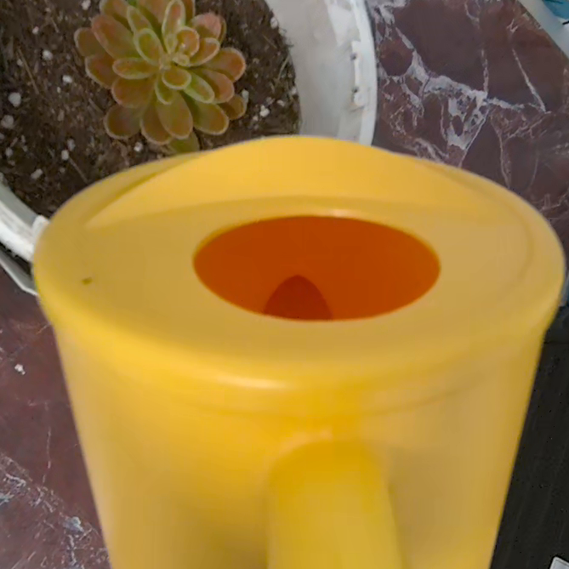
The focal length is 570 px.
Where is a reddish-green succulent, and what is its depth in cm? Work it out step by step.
Location: (160, 66)
Edge pixels: (106, 87), (222, 45)
Size in the image = sqrt((222 - 106)**2 + (87 - 45)**2) = 123 px
True size ~ 4.7 cm
Depth = focal length * true size / size in the image = 570 * 4.7 / 123 = 21.8 cm
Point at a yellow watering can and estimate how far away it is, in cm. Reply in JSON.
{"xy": [296, 367], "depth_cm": 7.1}
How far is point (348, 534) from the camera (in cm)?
6.5
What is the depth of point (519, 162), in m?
0.491
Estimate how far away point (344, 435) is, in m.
0.075
